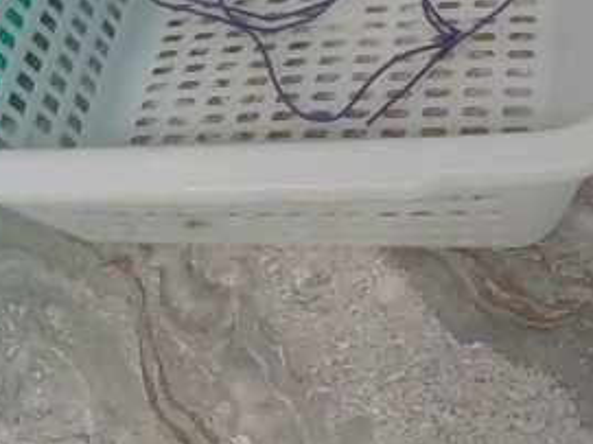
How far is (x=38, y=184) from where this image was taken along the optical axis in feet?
0.78

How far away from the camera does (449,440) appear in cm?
27.2

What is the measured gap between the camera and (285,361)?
30.6 centimetres

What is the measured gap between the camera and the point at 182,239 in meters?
0.33

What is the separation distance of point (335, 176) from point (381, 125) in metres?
0.14

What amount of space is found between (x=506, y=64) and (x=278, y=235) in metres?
0.12

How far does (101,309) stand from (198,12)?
14.6cm

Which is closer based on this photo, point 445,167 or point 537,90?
point 445,167

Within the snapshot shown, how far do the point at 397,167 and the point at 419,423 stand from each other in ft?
0.36

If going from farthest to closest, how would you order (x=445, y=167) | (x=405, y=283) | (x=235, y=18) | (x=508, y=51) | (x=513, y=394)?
(x=235, y=18) > (x=508, y=51) > (x=405, y=283) > (x=513, y=394) > (x=445, y=167)

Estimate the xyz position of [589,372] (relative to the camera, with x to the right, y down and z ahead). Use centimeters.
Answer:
(9.6, 4.9, 27.0)

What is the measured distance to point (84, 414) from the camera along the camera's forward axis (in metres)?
0.32

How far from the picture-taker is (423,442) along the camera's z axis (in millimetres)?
275

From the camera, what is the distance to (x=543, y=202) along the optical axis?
24.9cm

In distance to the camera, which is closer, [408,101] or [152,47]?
[408,101]

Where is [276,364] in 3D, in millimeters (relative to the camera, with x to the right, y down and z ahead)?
(-7, 51, 306)

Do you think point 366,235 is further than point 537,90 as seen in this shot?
No

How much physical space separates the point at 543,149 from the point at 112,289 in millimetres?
203

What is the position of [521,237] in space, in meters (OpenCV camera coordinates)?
(0.076, 0.005, 0.282)

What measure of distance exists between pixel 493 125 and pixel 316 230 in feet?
0.27

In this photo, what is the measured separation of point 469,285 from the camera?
300 mm

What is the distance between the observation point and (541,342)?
28.0 centimetres

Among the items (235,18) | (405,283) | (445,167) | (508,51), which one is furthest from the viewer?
(235,18)
